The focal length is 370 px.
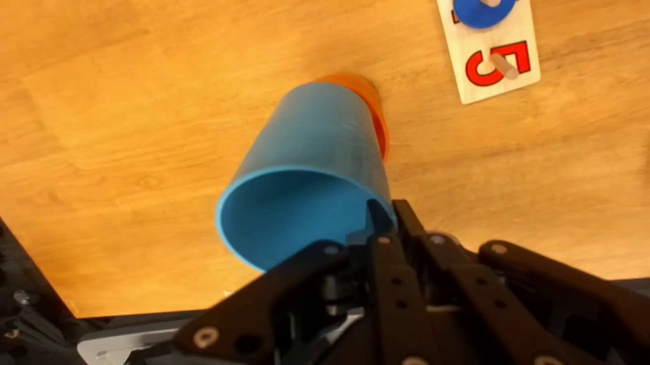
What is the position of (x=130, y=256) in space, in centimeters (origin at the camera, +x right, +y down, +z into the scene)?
(-22.3, 8.3, 42.5)

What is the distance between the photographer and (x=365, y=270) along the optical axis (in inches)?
4.69

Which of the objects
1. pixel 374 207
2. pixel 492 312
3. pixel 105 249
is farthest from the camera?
pixel 105 249

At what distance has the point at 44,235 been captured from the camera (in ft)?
1.435

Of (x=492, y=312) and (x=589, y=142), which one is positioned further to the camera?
(x=589, y=142)

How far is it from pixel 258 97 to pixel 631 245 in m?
0.332

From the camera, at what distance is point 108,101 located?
1.104 ft

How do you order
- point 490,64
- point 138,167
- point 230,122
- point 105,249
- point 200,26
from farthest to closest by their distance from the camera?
point 105,249 > point 138,167 > point 230,122 > point 200,26 > point 490,64

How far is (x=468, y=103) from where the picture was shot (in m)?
0.273

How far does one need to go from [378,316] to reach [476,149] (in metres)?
0.244

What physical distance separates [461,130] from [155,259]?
1.143ft

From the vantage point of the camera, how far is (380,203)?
149 mm

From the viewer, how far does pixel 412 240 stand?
135 millimetres

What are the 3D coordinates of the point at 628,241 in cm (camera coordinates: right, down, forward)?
(24.9, 4.7, 30.7)

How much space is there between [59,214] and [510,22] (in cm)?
47.1

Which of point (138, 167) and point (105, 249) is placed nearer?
point (138, 167)

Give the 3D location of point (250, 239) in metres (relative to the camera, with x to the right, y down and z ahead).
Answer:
(-0.036, 0.027, 0.177)

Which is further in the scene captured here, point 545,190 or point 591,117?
point 545,190

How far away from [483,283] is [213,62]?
273mm

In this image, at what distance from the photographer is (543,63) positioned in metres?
0.258

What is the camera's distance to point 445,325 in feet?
0.294

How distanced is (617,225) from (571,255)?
0.042m

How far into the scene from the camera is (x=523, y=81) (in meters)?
0.257
